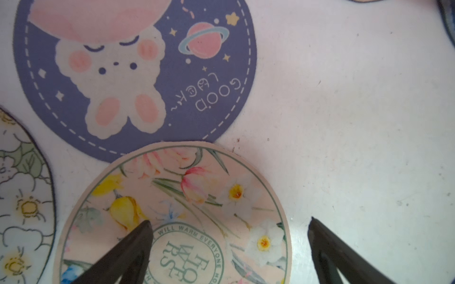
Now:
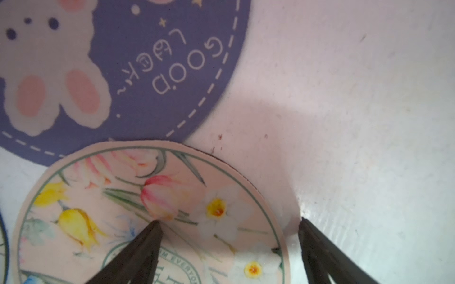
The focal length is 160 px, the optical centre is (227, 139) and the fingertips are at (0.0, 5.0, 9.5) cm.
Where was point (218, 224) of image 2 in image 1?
[237, 205]
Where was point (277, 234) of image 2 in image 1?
[280, 211]
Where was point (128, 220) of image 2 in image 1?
[169, 204]
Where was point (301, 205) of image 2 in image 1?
[294, 188]
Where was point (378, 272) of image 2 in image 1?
[352, 240]
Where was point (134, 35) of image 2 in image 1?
[186, 75]
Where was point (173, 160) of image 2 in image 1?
[207, 155]
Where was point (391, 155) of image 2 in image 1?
[346, 151]
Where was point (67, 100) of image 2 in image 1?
[134, 113]
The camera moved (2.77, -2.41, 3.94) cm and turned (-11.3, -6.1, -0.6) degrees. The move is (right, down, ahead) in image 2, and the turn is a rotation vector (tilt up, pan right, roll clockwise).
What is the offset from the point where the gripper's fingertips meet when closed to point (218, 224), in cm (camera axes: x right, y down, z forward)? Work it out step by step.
Same point in image 1: (237, 205)
Lens distortion: small
Corrected for the turn = (237, 205) rotated by (11.3, 6.1, 0.6) degrees = (253, 171)
Parallax in y = 171 − 224 = -53 px
Pixels from centre = 171 − 139 = 32 px
Depth = (focal length × move down − pixels from centre × move ahead) / parallax = (160 × (-2.41) − 32 × 3.94) / (-53) = (-385.6 − 126.08) / (-53) = -511.68 / (-53) = 9.7 cm
Right of the camera ≈ -0.6 cm
Down from the camera ≈ 4.9 cm
Offset = (right, down, depth) − fingertips = (-0.6, 4.9, 9.7) − (0.0, 5.0, 9.5) = (-0.6, -0.1, 0.2) cm
Would closing now pinch that exact spot? yes
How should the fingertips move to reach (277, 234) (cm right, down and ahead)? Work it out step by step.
Same point in image 1: (280, 211)
Lens distortion: small
Corrected for the turn = (280, 211) rotated by (11.3, 6.1, 0.6) degrees = (295, 178)
Parallax in y = 178 − 234 = -56 px
Pixels from centre = 178 − 139 = 39 px
Depth = (focal length × move down − pixels from centre × move ahead) / parallax = (160 × (-2.41) − 39 × 3.94) / (-56) = (-385.6 − 153.66) / (-56) = -539.26 / (-56) = 9.6 cm
Right of the camera ≈ 3.0 cm
Down from the camera ≈ 5.4 cm
Offset = (right, down, depth) − fingertips = (3.0, 5.4, 9.6) − (0.0, 5.0, 9.5) = (3.0, 0.4, 0.1) cm
Would closing now pinch that exact spot? maybe
